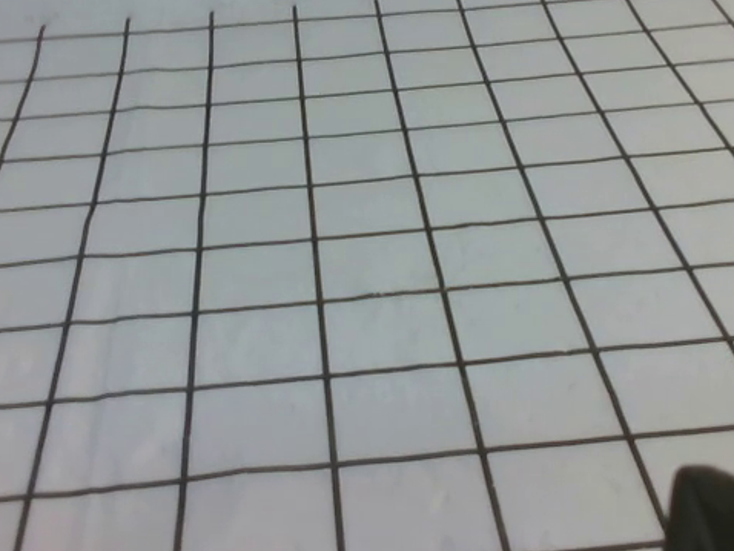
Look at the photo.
### Estimate how far from the lens pixel column 605, row 534 is. Measure in centimetres.
26.8

### Which of these is closer to the viewer: pixel column 317, row 320 or pixel column 444, row 459?
pixel column 444, row 459

### Please tell me the depth of pixel column 584, row 264 as seen from the camera. Measure in centimetres.
35.0

